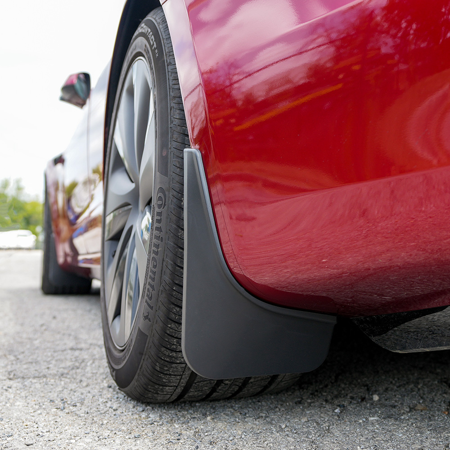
Is the black plastic splash guard at [232, 308] more distant from the camera than 20 inches? -> yes
Is the tire at [152, 234] more distant from the camera than 20 inches? -> yes
Is the spot at [424, 386] more distant from the camera than 35 inches? -> yes
Is the spot at [291, 65] more distant from the camera than 63 inches? -> no
Is the spot at [274, 157] more distant from the camera than 60 inches? -> no
Is the spot at [205, 37] more distant from the camera than 80 inches? -> no
